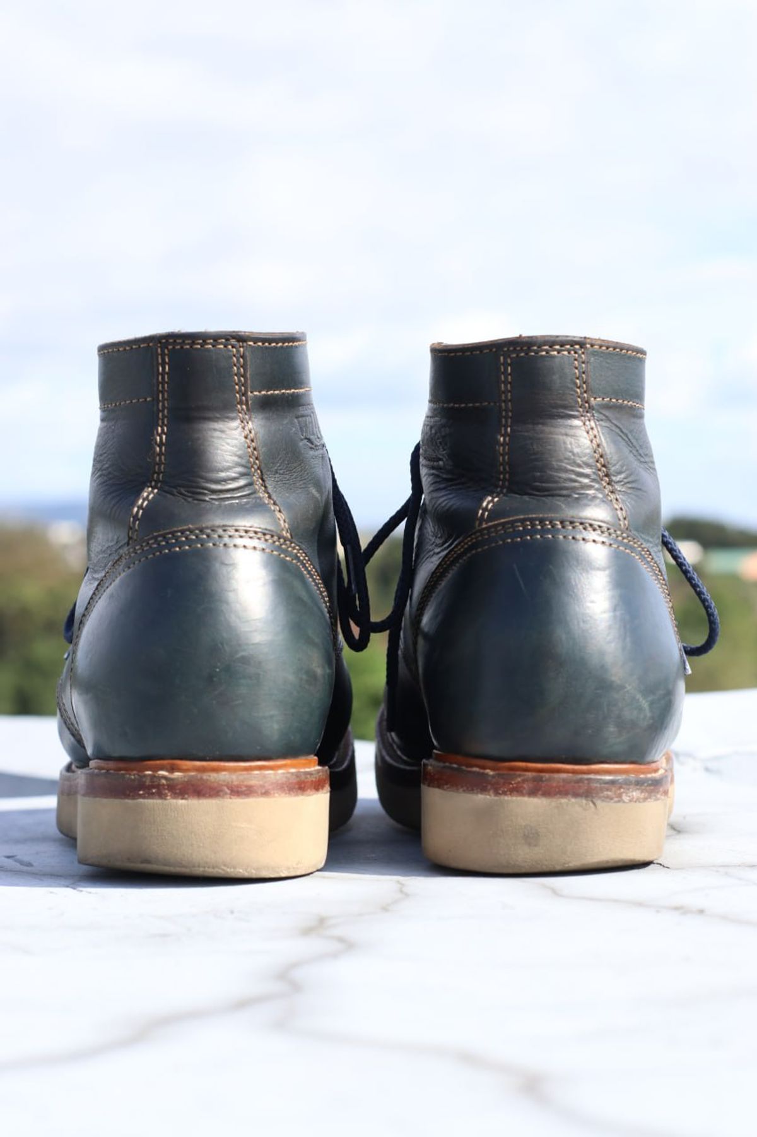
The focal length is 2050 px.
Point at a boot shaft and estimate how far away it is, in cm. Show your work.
Position in the image: (541, 559)
Edges: (531, 340), (551, 759)
Apparent size = √((551 - 531)² + (759 - 340)²) = 419 px
True size ≈ 13.0 cm
Distance from the camera = focal length · true size / apparent size = 2050 · 13.0 / 419 = 63.6 cm
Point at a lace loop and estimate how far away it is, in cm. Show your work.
Position in the image: (699, 596)
Edges: (665, 529), (711, 649)
Apparent size = √((711 - 665)² + (649 - 529)²) = 129 px
True size ≈ 4.6 cm
Distance from the camera = focal length · true size / apparent size = 2050 · 4.6 / 129 = 73.1 cm
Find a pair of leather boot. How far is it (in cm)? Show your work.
Position in the image: (463, 623)
Edges: (67, 628), (708, 605)
Apparent size = √((708 - 67)² + (628 - 605)²) = 641 px
True size ≈ 19.6 cm
Distance from the camera = focal length · true size / apparent size = 2050 · 19.6 / 641 = 62.7 cm
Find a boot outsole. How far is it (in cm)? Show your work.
Position in the image: (200, 817)
Edges: (57, 814), (346, 819)
Apparent size = √((346 - 57)² + (819 - 814)²) = 289 px
True size ≈ 8.4 cm
Distance from the camera = focal length · true size / apparent size = 2050 · 8.4 / 289 = 59.6 cm
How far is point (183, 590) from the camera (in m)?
0.613
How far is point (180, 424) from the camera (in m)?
0.637
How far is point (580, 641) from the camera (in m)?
0.615
